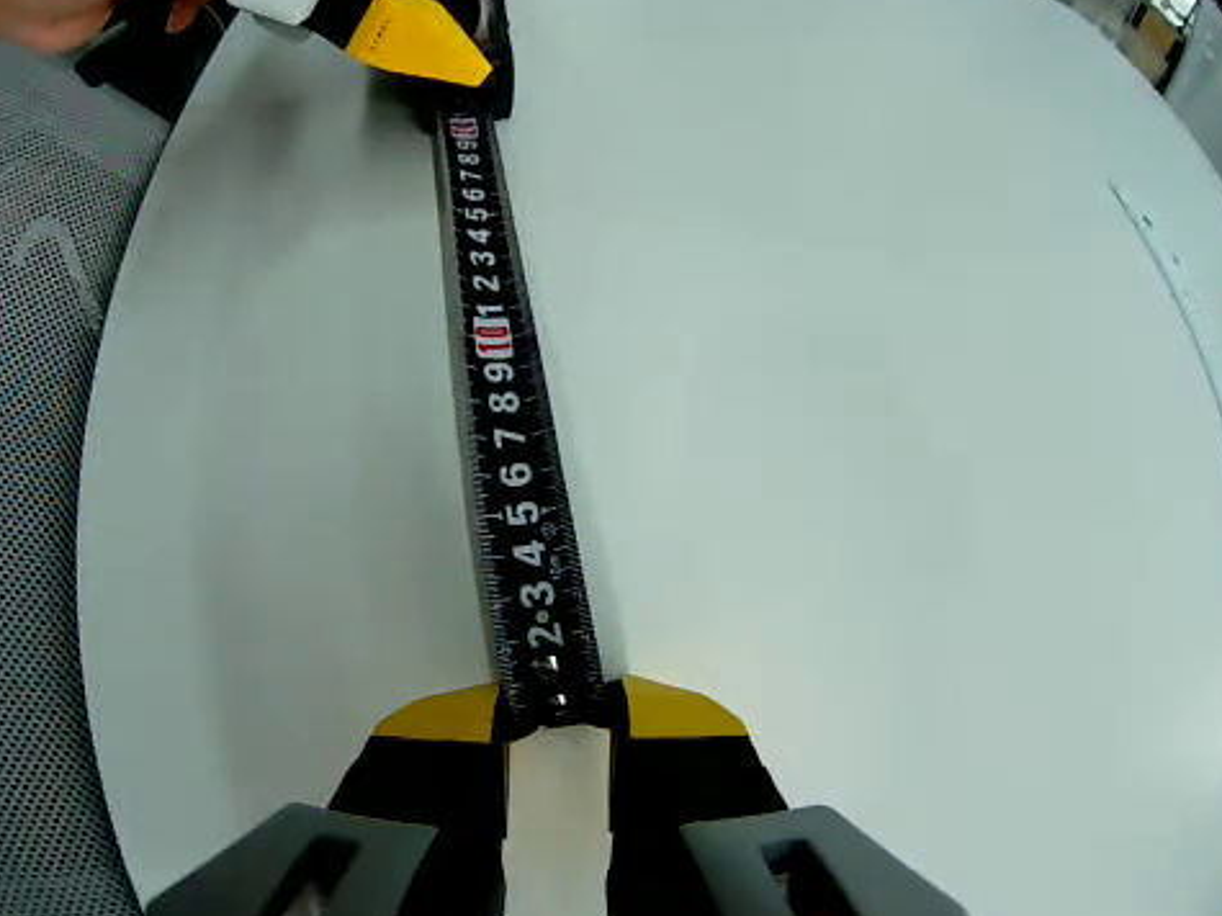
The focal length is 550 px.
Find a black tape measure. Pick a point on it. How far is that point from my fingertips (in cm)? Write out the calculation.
Where the fingertips would meet: pixel (577, 660), depth ≈ 12.5 cm
Black tape measure: pixel (531, 567), depth ≈ 11.6 cm
Forward = object depth - fingertip depth = 11.6 - 12.5 = -0.9 cm
Right of the fingertips ≈ -1.1 cm
Down from the fingertips ≈ -2.8 cm
Total distance = √(forward² + right² + down²) = √((-0.9)² + (-1.1)² + (-2.8)²) = 3.1 cm
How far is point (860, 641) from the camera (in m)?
0.120
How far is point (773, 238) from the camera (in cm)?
16.3
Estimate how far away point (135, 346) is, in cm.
17.3
